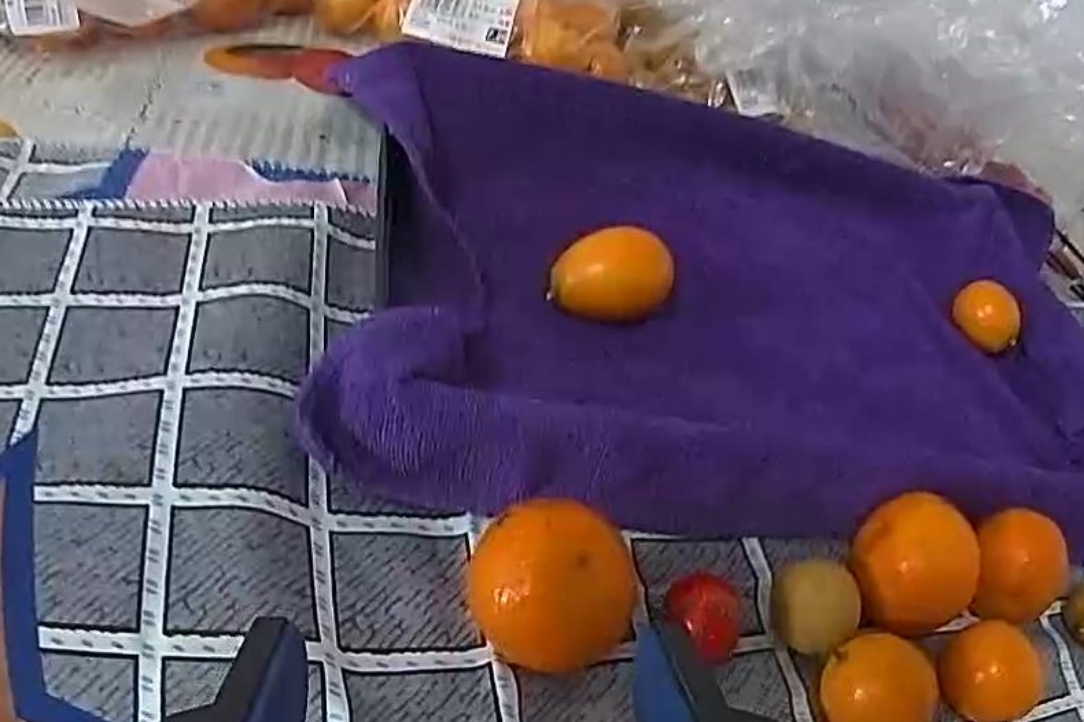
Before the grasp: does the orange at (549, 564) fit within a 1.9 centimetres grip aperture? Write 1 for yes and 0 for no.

0

